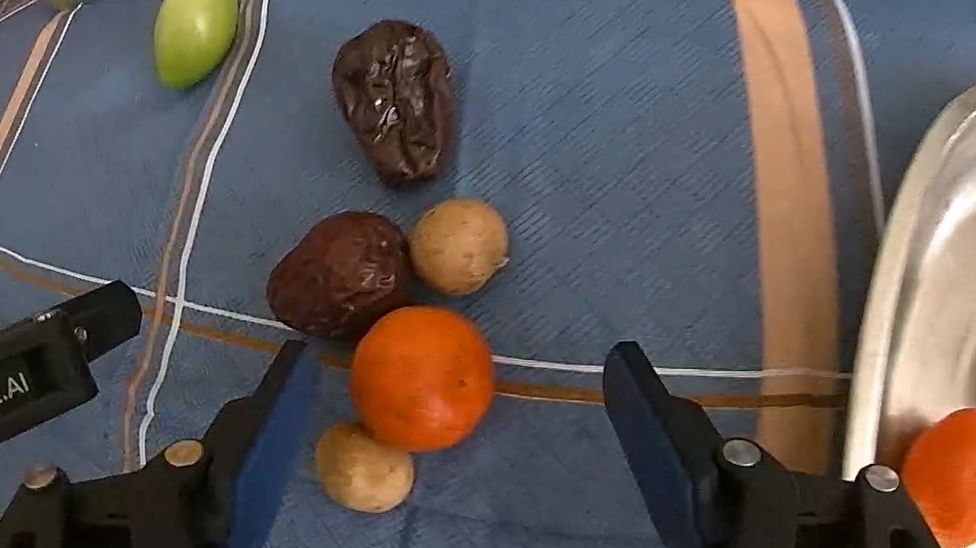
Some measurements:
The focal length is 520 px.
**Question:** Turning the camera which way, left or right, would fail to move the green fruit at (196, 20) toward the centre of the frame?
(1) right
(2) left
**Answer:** (1)

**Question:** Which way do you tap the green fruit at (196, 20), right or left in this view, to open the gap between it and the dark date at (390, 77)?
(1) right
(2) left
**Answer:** (2)

